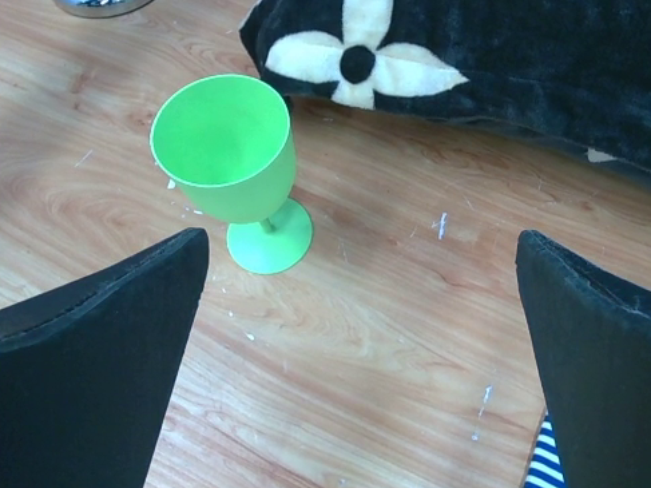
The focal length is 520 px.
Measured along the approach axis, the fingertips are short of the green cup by 172 mm.
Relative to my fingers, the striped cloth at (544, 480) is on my right.
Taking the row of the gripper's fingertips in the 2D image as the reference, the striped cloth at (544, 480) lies below it.
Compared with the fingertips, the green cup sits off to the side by 106 mm left.
